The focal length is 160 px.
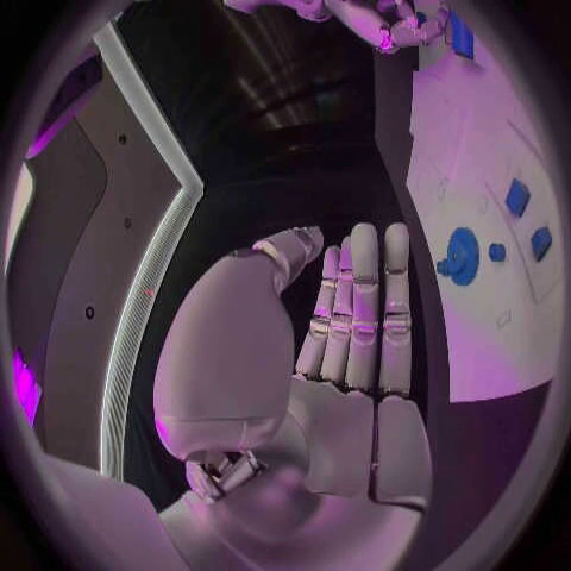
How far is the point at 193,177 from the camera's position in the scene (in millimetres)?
1587

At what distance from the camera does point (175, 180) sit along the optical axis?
4.772 feet

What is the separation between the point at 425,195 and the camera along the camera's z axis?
236mm
